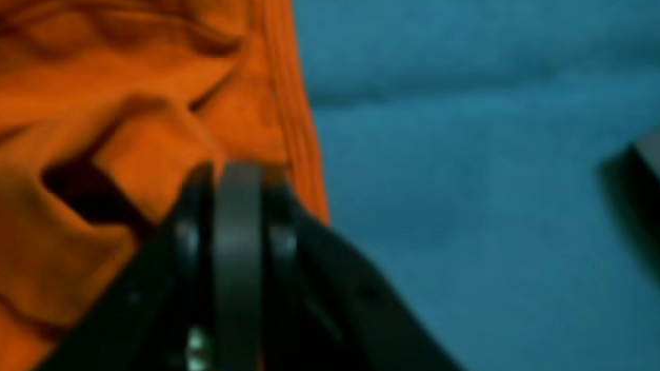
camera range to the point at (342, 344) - 76 mm
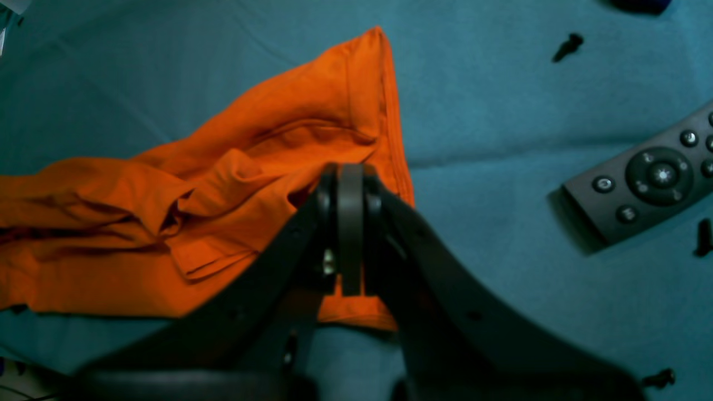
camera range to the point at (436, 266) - 70 mm
